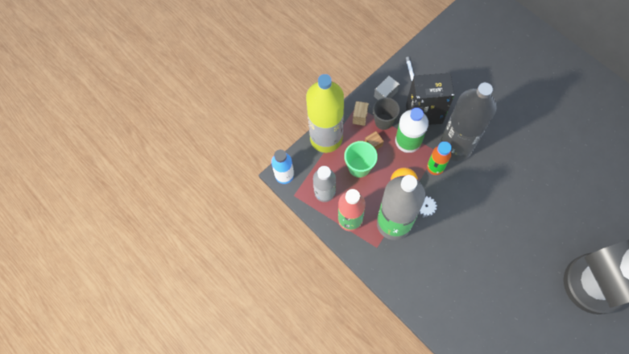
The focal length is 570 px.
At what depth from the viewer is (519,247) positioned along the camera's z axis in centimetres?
142.3

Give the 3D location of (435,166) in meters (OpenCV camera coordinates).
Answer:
(0.306, -0.027, 1.443)

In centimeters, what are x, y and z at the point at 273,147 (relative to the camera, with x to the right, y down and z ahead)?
(-17.3, -12.6, 239.8)

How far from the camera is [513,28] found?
5.380 ft

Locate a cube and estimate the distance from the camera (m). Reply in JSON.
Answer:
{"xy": [374, 140], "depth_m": 1.494}

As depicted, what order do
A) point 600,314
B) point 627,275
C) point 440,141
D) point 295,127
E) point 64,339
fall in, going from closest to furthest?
point 627,275, point 600,314, point 440,141, point 64,339, point 295,127

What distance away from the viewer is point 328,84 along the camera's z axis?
124.4 centimetres

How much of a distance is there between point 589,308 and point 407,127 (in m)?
0.597

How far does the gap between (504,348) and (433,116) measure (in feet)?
1.954

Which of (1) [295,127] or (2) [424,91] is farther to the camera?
(1) [295,127]

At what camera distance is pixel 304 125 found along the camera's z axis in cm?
242.9

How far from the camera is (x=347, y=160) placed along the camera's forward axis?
146.3 cm

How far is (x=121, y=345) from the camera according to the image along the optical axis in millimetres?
2139

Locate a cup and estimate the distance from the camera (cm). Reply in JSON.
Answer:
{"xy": [385, 112], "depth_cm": 154.5}

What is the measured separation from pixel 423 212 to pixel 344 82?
3.857ft

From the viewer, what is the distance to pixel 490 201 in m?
1.465

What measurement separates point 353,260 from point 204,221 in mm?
1028

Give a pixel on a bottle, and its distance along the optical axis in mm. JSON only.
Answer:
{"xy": [325, 114], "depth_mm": 1307}

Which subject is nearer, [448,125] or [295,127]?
[448,125]

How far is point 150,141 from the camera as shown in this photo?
2.425m
